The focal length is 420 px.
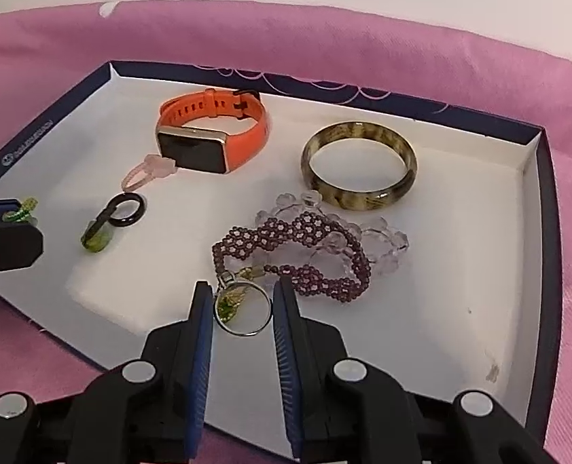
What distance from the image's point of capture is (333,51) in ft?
0.92

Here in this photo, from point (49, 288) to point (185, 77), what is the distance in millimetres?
164

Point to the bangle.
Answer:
(359, 174)

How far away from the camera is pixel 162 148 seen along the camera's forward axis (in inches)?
8.81

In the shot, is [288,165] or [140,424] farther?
[288,165]

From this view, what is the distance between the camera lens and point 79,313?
0.17m

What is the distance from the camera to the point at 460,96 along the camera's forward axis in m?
0.26

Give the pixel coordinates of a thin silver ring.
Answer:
(243, 314)

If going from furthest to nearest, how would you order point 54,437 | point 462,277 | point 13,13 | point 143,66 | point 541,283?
point 13,13, point 143,66, point 462,277, point 541,283, point 54,437

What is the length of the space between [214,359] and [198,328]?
68 mm

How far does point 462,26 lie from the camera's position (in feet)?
0.81

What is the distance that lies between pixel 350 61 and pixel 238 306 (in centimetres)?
19.9

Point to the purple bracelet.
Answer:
(293,258)

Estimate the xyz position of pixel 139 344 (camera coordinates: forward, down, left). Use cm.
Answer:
(16.4, 4.9, 6.0)

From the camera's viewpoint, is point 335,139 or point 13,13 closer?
point 335,139

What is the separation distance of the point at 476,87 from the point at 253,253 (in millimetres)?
192

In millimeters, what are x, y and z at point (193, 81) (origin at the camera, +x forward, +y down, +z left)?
(261, -101, 61)

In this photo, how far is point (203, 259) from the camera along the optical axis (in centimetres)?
19.1

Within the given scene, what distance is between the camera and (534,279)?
0.16 m

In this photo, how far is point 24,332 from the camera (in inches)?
6.59
